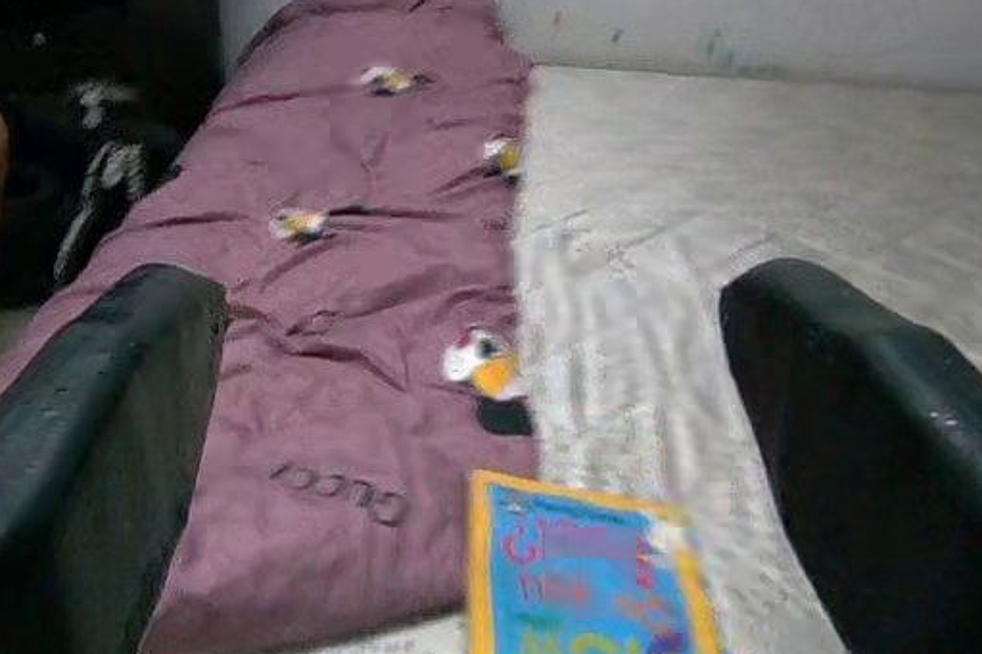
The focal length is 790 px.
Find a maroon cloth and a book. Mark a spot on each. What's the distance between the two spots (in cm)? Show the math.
Maroon cloth: at (342, 451), depth ≈ 53.4 cm
Book: at (589, 610), depth ≈ 46.9 cm
Offset across the image ≈ 17.3 cm
Depth offset = 53.4 - 46.9 = 6.5 cm
Straight-line distance = sqrt(offset across the image^2 + depth offset^2) = sqrt(17.3^2 + 6.5^2) = 18.5 cm
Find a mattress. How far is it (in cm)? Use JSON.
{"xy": [666, 183], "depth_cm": 103.5}
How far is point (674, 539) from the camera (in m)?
0.53
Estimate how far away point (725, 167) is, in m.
1.08
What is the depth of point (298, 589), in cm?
44.9
